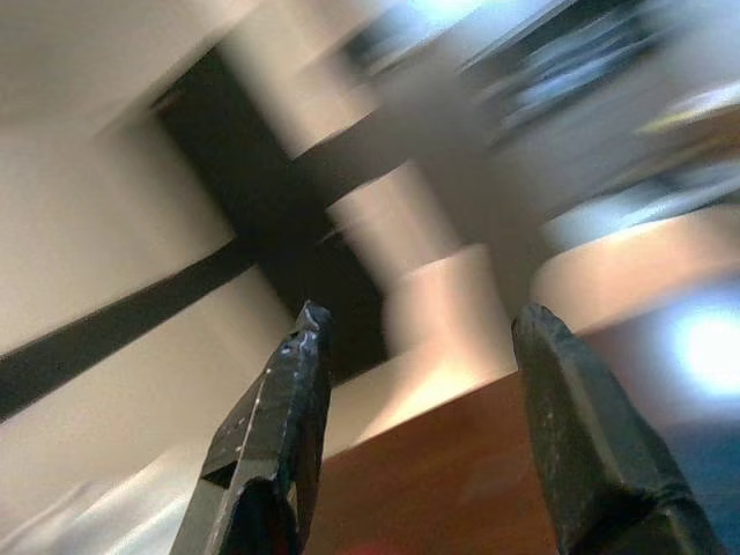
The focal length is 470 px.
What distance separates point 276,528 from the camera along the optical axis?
65 millimetres

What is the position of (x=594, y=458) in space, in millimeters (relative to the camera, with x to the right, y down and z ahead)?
(32, 26, 67)

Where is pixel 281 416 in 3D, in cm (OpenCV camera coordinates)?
(-1.4, 2.1, 7.1)

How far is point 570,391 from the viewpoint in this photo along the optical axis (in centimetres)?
7.6

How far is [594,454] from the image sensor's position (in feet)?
0.222

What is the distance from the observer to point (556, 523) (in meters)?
0.077

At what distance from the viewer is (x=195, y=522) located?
6.0 cm

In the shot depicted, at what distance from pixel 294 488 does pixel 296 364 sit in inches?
0.80

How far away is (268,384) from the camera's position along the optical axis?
0.254 feet

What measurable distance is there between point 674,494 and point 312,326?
62 millimetres

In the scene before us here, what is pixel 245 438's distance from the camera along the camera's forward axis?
0.224ft

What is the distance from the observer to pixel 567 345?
0.086m

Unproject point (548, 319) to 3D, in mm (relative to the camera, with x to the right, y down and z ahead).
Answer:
(35, 9, 94)

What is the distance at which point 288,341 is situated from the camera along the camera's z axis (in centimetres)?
10.4
